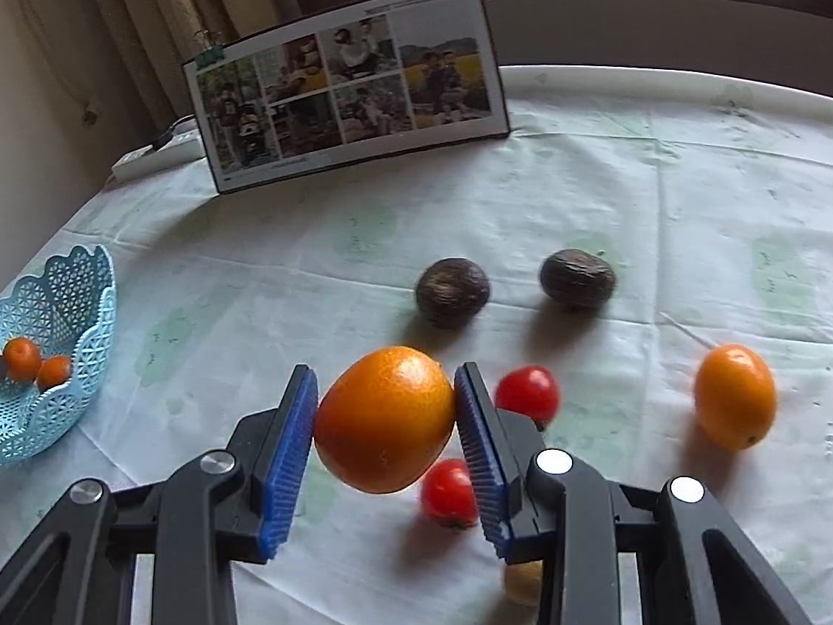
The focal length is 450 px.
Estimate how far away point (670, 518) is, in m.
0.06
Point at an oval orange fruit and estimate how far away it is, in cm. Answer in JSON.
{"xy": [736, 396], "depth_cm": 12.5}
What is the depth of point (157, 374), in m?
0.26
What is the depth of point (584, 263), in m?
0.21
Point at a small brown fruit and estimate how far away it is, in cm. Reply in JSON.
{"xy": [520, 581], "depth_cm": 11.5}
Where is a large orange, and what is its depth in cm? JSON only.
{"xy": [384, 419], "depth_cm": 10.4}
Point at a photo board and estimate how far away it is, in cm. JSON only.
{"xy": [348, 101], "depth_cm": 38.3}
